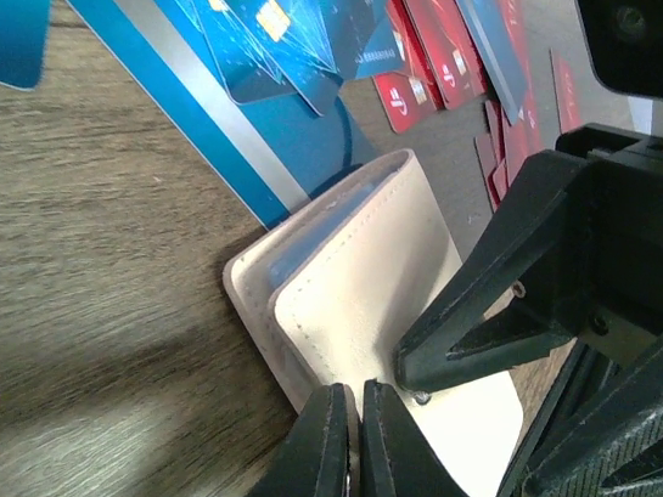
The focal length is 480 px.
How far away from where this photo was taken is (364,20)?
0.526ft

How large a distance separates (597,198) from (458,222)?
0.214ft

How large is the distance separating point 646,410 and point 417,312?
0.061 metres

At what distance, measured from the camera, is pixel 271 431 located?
0.372 ft

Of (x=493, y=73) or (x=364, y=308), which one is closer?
(x=364, y=308)

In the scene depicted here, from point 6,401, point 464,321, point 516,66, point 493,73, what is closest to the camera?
point 6,401

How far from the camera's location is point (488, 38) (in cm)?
24.1

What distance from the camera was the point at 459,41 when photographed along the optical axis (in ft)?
0.704

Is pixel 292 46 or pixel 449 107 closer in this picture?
pixel 292 46

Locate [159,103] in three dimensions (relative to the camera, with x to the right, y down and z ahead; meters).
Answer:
(-0.037, -0.031, 0.103)

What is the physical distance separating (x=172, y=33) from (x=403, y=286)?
0.277ft

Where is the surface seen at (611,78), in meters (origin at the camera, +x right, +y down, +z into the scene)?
(0.074, -0.045, 0.121)

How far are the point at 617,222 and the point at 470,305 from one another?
0.172 ft

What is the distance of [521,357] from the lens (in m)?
0.147

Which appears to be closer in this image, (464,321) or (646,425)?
(646,425)

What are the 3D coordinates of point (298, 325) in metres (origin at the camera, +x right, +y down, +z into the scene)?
(-0.007, 0.017, 0.104)

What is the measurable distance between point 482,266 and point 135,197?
0.279ft

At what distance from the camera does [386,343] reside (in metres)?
0.124

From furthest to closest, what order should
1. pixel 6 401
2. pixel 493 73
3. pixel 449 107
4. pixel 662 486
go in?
pixel 493 73
pixel 449 107
pixel 662 486
pixel 6 401

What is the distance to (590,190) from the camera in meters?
0.133

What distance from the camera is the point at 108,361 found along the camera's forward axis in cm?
8.9

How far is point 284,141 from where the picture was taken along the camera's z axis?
5.05 inches
